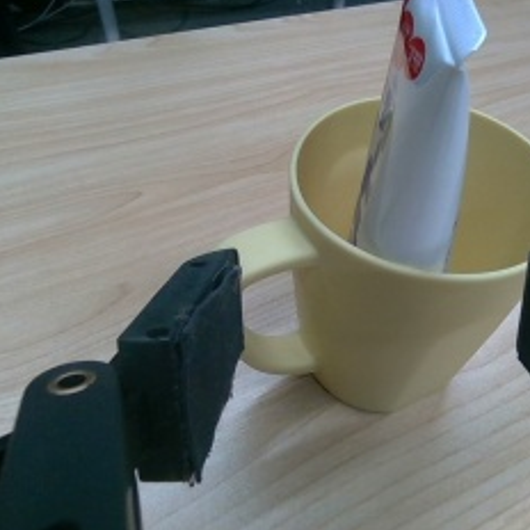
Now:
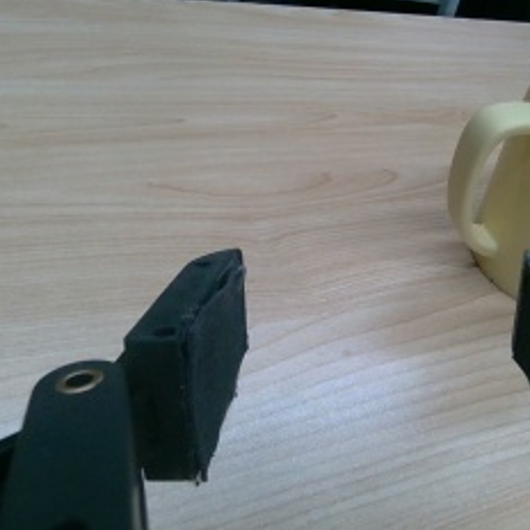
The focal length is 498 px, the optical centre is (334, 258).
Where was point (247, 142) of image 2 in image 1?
[21, 264]
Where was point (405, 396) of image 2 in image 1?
out of view
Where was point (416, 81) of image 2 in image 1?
[247, 115]
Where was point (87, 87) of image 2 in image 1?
out of view
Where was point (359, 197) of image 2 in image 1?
hidden
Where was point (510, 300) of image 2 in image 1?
[352, 410]
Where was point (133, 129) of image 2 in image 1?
out of view
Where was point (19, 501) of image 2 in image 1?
on the gripper
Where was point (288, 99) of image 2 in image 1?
[81, 183]
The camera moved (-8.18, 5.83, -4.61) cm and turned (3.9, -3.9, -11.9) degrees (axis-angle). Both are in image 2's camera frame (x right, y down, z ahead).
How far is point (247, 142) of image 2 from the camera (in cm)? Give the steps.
In image 1: (21, 264)
Lens distortion: small
Without the rotation = (21, 264) rotated by (-3.9, 3.9, 11.9) degrees = (68, 238)
Disparity in x = 68 - 247 = -179 px
Pixels from centre = 68 - 334 = -266 px
Depth = (focal length * move right - pixels from centre * move ahead) / disparity = (498 * (-8.18) - (-266) * (-4.61)) / (-179) = (-4073.64 - 1226.26) / (-179) = -5299.9 / (-179) = 29.6 cm
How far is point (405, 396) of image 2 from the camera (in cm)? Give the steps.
In image 1: out of view, so can't triangulate
Depth ~ 20.0 cm
